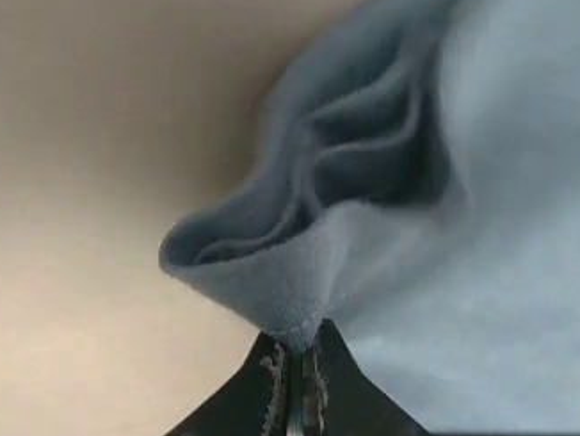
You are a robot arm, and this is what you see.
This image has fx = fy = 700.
Out of pixel <9, 125> and pixel <465, 349>, the one further from the camera is pixel <465, 349>.
Looking at pixel <299, 241> and pixel <162, 372>, what sits nearer the lens is pixel <299, 241>.
Checking pixel <386, 335> against pixel <579, 13>, the farther from the camera turns out to be pixel <386, 335>.
The range from the camera to pixel <265, 11> is 5.1 inches.
The 3D distance between pixel <386, 335> and pixel <465, 349> comes to 1.0 inches.
The segment joining pixel <579, 13> and pixel <9, 125> has a length of 4.5 inches.
